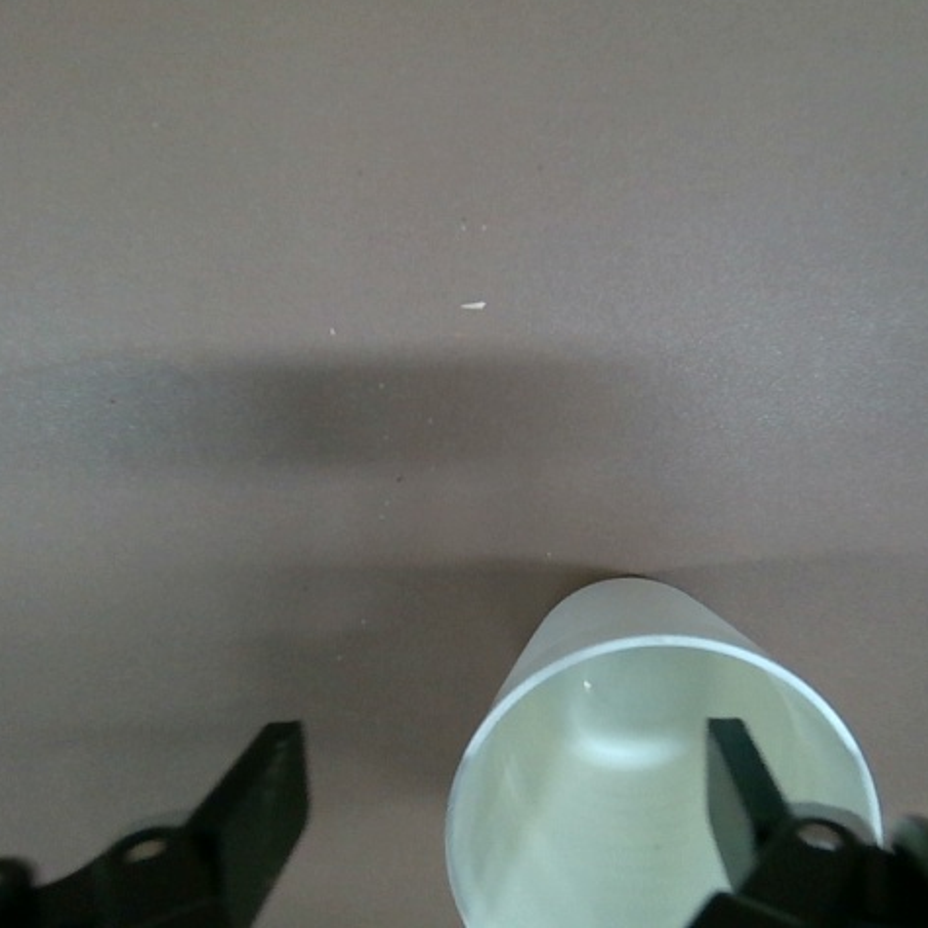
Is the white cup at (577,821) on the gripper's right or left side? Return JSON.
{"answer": "right"}
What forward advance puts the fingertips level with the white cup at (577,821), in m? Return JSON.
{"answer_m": 0.012}
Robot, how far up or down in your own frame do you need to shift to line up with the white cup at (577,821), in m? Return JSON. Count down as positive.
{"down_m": 0.027}
